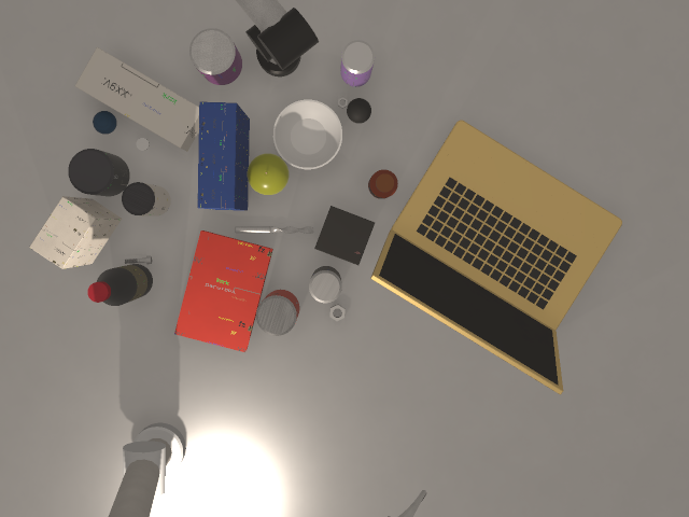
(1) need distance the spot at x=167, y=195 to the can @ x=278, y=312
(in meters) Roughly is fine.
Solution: Approximately 0.3 metres.
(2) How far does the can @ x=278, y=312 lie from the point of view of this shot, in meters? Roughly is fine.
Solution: Approximately 1.3 metres.
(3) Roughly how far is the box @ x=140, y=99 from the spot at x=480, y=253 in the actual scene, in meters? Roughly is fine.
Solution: Approximately 0.6 metres.
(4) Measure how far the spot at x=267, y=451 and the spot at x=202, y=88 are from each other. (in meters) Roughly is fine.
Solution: Approximately 0.6 metres.
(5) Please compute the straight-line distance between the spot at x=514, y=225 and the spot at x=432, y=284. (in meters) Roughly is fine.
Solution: Approximately 0.2 metres.
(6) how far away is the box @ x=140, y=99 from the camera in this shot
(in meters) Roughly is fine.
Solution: Approximately 1.3 metres.
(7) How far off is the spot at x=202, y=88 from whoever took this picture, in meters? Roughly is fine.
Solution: Approximately 1.4 metres.
